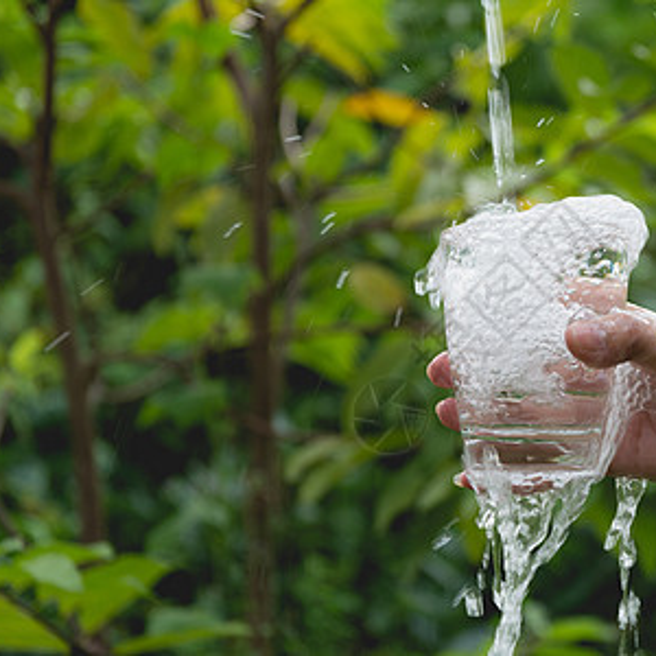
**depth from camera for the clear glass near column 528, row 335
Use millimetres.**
Approximately 693 mm

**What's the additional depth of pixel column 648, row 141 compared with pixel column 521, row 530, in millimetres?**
Approximately 255 mm

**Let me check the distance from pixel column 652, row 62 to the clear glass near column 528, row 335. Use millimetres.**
Approximately 315 mm

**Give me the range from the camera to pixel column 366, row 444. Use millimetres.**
Approximately 976 mm

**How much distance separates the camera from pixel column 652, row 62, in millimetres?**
Approximately 961 mm

